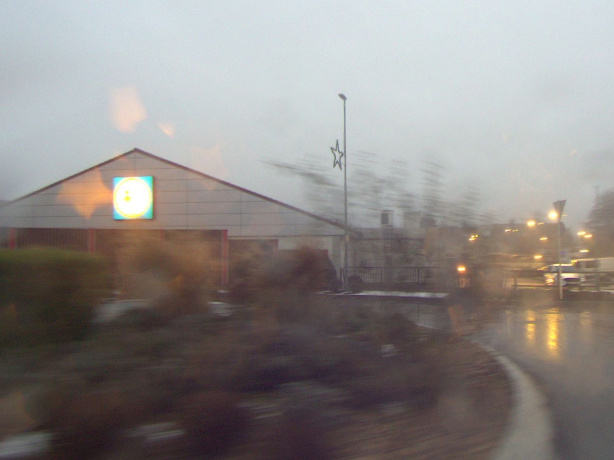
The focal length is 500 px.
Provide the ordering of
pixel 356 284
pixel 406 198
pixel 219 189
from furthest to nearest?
pixel 219 189
pixel 406 198
pixel 356 284

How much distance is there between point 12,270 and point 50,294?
1.28 ft

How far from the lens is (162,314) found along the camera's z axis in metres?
6.96

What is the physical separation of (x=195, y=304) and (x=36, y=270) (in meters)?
2.43

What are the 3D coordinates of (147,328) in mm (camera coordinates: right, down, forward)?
(-2051, 1243, 6802)

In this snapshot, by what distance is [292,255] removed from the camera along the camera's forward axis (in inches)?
338

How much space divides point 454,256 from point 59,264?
13.1 feet

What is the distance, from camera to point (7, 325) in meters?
5.13

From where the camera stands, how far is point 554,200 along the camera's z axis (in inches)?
728

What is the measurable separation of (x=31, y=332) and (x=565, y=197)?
715 inches

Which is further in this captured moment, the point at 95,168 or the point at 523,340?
the point at 95,168

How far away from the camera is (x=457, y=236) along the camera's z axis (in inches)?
189

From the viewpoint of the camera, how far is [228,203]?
30014 millimetres

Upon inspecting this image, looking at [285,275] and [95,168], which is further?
[95,168]

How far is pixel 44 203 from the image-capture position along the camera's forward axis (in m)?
32.6

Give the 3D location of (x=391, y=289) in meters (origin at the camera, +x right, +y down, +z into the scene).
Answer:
(0.89, 0.60, 5.17)

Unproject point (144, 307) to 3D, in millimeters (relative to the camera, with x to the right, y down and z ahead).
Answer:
(-2111, 990, 6876)

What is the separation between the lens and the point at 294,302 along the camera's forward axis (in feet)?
23.5

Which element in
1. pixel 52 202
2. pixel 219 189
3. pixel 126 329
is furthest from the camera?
pixel 52 202

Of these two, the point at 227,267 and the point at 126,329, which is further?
the point at 227,267

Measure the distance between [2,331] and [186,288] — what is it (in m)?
2.38

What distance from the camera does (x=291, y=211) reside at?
95.4ft

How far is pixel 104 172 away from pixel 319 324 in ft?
93.3
